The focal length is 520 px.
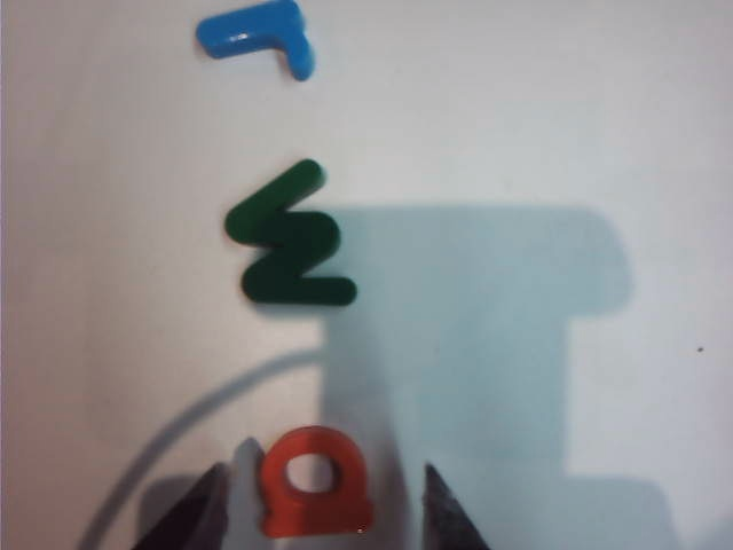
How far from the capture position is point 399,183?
11.6 centimetres

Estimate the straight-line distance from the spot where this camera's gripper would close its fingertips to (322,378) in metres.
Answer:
0.023

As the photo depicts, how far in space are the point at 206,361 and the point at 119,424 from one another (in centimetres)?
2.3

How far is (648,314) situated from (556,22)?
6.8 centimetres

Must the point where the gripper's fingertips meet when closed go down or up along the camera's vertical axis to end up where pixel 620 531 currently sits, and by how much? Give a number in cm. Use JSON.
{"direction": "down", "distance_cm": 1.7}

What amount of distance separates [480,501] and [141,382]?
7.8 centimetres

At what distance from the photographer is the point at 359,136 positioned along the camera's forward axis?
11.7 centimetres

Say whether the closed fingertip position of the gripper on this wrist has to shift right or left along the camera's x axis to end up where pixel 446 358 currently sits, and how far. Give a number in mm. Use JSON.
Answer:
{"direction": "right", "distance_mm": 25}

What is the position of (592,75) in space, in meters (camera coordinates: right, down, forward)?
(0.049, -0.044, 0.117)

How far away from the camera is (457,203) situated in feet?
0.380

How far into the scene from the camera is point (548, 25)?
0.118 metres

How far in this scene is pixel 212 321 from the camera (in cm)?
11.5

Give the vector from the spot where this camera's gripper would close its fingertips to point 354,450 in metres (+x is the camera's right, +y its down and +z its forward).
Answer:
(0.005, 0.000, 0.015)

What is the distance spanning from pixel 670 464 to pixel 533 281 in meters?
0.048

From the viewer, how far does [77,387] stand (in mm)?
115

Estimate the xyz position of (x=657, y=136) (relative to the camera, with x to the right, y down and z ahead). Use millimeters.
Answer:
(63, -30, 116)

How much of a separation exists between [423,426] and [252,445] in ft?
0.122

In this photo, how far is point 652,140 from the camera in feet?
0.379

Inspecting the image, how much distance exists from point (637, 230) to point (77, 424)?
130 mm

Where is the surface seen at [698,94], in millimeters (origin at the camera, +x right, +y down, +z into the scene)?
(72, -40, 116)

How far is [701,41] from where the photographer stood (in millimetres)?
117

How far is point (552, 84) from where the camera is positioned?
11.7 centimetres
